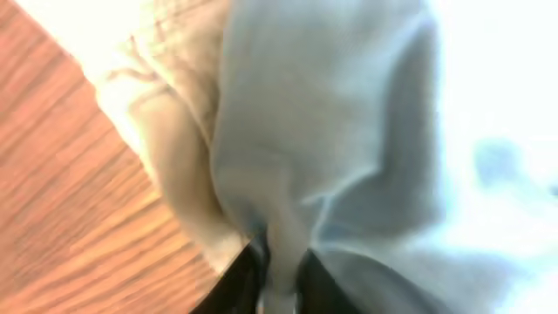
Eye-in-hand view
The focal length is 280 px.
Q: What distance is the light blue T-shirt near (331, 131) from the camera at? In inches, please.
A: Approximately 4.2 in.
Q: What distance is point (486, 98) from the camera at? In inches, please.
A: Approximately 4.4 in.
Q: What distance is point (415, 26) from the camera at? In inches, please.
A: Approximately 3.6 in.
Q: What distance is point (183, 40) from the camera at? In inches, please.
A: Approximately 3.5 in.
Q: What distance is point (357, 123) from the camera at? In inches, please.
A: Approximately 4.3 in.
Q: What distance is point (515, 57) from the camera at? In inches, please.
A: Approximately 4.2 in.
